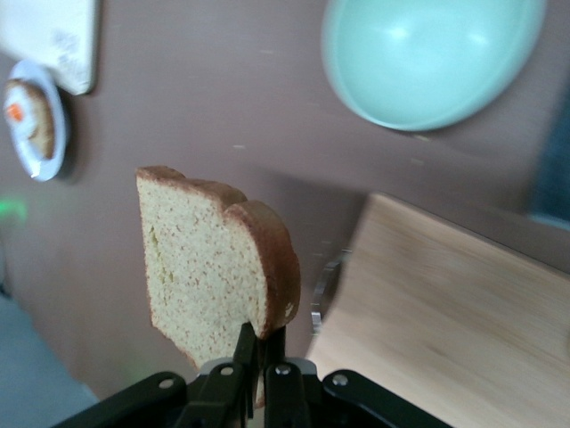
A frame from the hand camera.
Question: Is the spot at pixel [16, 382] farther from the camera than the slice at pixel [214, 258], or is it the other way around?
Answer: spot at pixel [16, 382]

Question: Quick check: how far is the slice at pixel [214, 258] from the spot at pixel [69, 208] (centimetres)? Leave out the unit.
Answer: 67.5

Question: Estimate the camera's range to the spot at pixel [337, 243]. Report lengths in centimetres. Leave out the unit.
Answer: 35.3

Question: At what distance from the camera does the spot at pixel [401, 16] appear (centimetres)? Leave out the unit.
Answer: 26.7

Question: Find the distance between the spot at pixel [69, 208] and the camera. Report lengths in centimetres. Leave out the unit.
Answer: 69.9

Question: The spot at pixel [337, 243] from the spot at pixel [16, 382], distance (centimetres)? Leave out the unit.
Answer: 91.0

